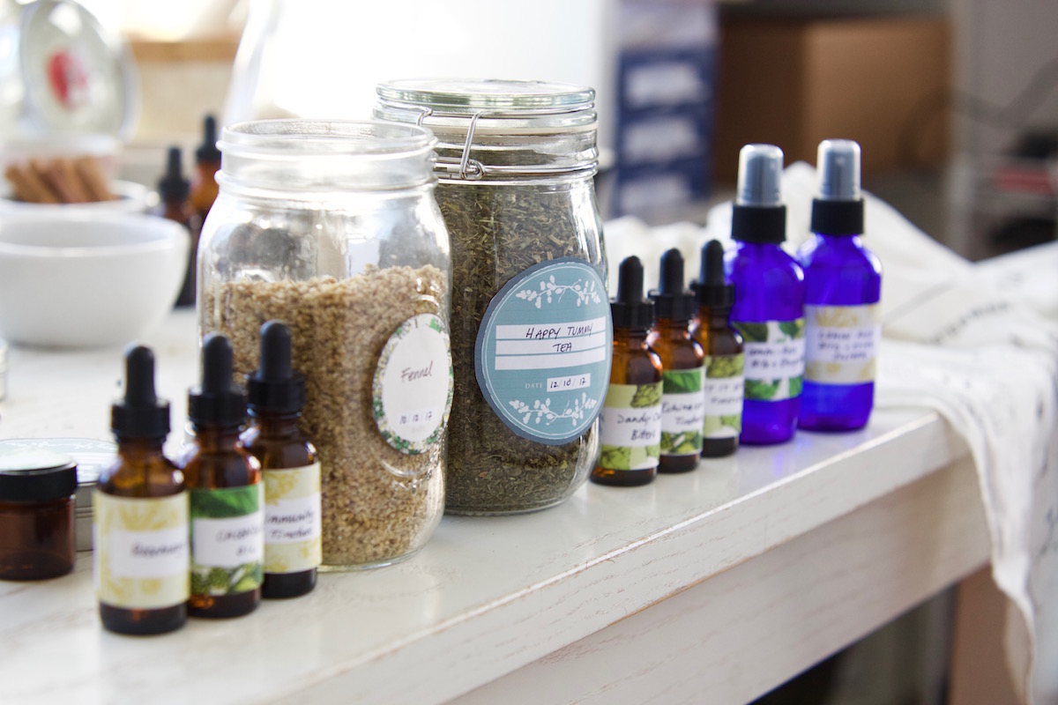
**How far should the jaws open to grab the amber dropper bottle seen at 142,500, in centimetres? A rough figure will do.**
Best guess: 3 centimetres.

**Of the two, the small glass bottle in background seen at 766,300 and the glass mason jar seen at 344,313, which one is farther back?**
Looks like the small glass bottle in background.

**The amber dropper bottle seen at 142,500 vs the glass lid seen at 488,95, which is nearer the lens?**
the amber dropper bottle

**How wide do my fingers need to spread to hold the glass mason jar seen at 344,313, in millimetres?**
I'd estimate 99 millimetres.

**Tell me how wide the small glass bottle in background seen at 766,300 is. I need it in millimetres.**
Approximately 34 millimetres.

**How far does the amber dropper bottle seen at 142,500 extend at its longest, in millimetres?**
Roughly 105 millimetres at its longest.

